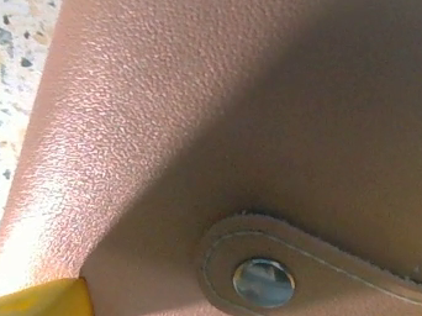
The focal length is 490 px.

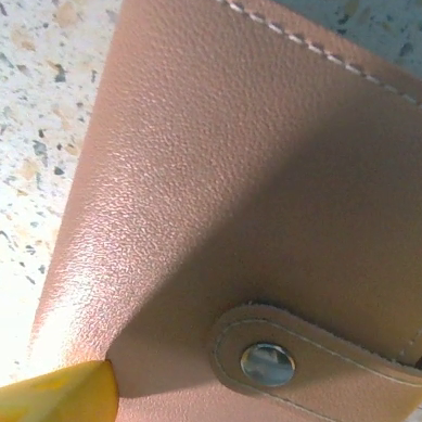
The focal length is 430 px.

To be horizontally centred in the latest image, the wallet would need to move left.
